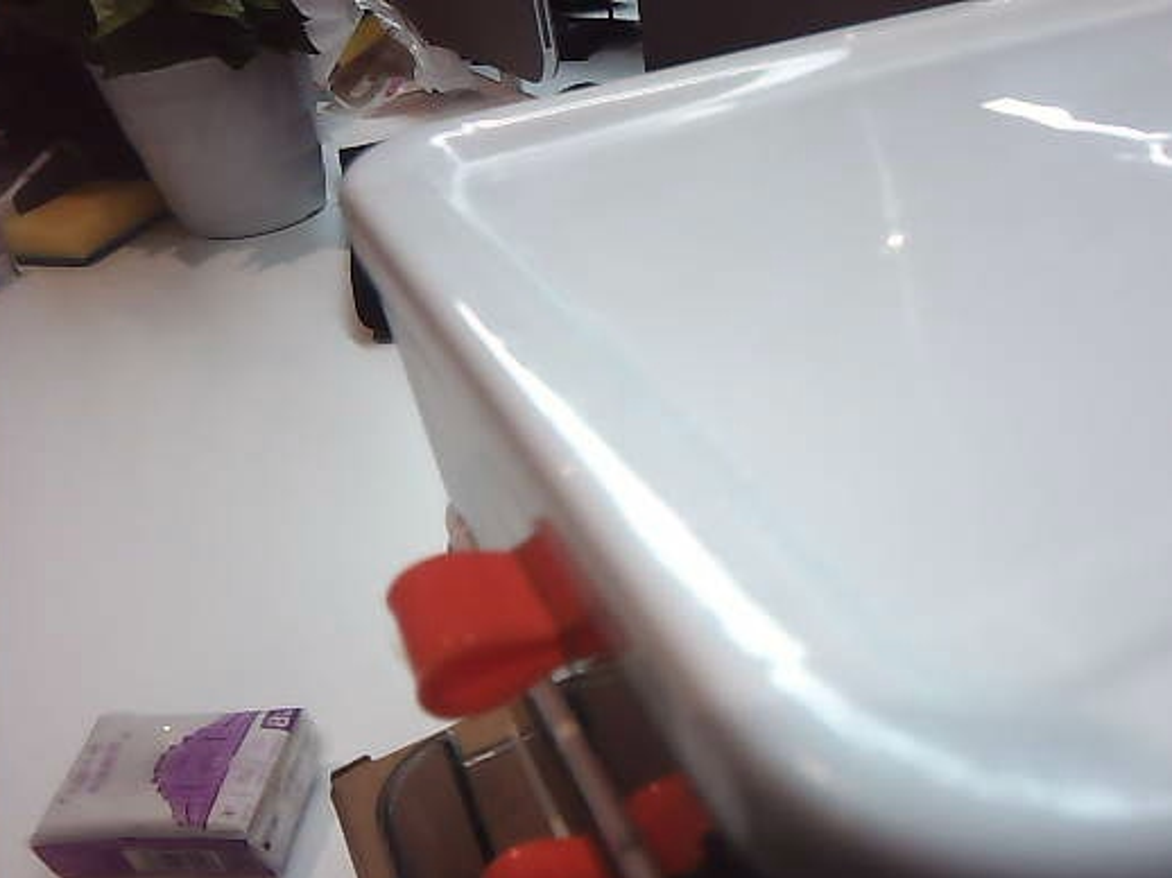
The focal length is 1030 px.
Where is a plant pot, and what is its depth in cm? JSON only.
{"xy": [222, 134], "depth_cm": 76.0}
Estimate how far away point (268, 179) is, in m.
0.801
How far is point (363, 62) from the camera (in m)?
1.085
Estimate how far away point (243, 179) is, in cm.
79.0
